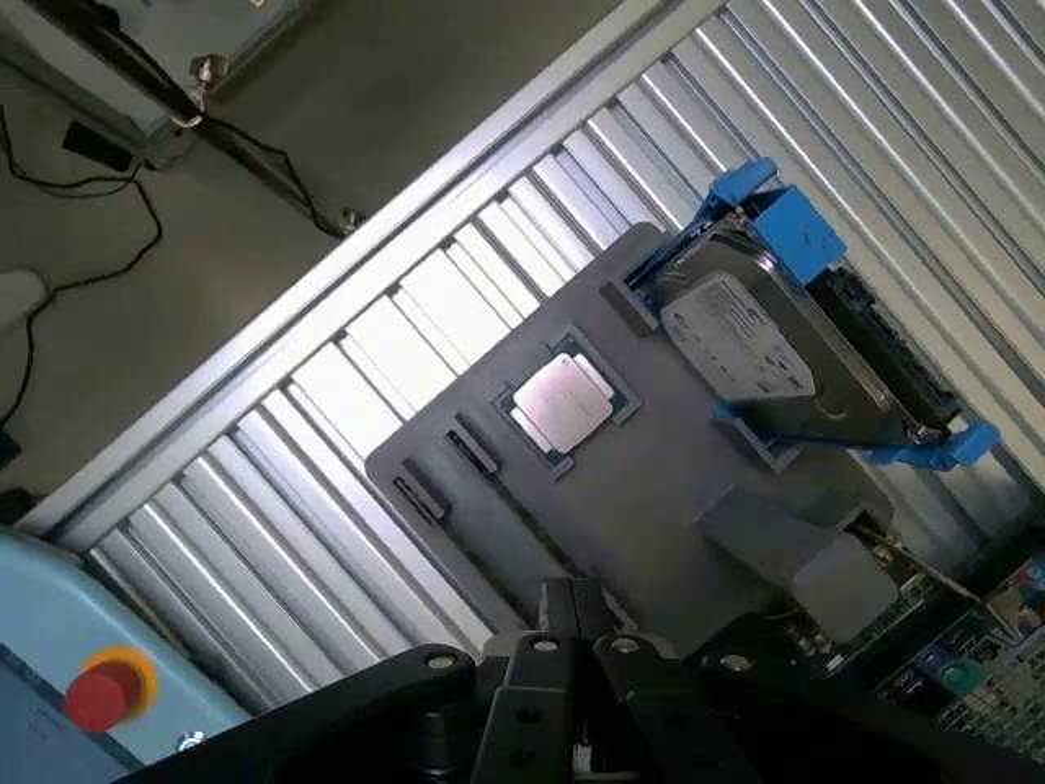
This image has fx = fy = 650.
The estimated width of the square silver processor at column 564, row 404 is 49 mm.
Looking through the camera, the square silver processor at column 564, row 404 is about 335 mm away.
